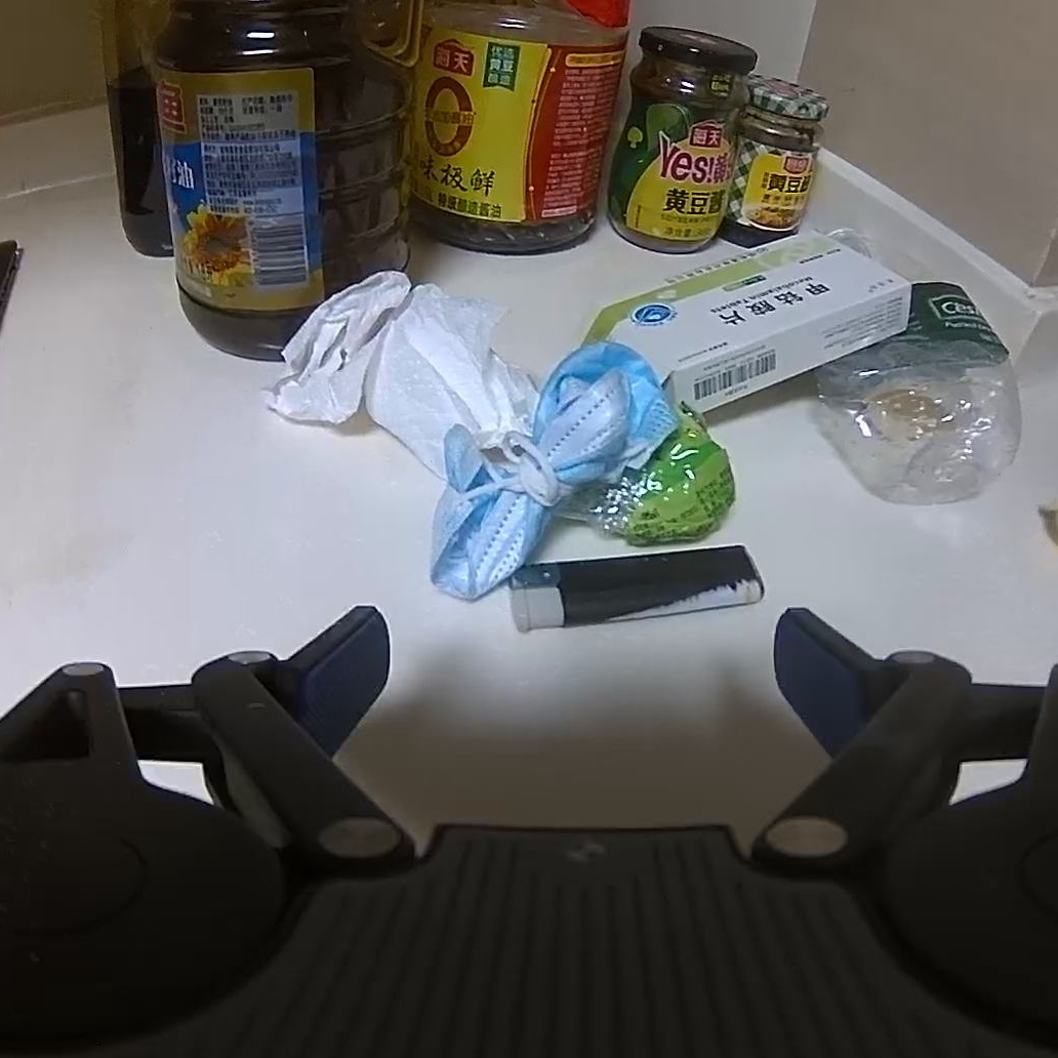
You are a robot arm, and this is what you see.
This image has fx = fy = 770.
1. What's the distance to the knotted blue mask from the camera position?
about 22.2 cm
2. Measure how far the black-and-white tube near (636,601) and the white medicine box near (769,329) are from each other.
about 12.2 cm
3. Wider than 1.1 cm? I mean the black-and-white tube.
yes
4. As seen in the photo, which lies farther from the camera: the green wrapper or the white medicine box?
the white medicine box
5. For this image, determine the depth of the smaller checked-lid jar near (781,160).
about 42.7 cm
6. Report the point-to-point distance between the crumpled tissue near (400,365) and the big soy-sauce jug near (518,93).
about 16.5 cm
7. Measure the smaller checked-lid jar near (781,160) to the dark oil bottle near (267,124), straight line.
about 30.2 cm
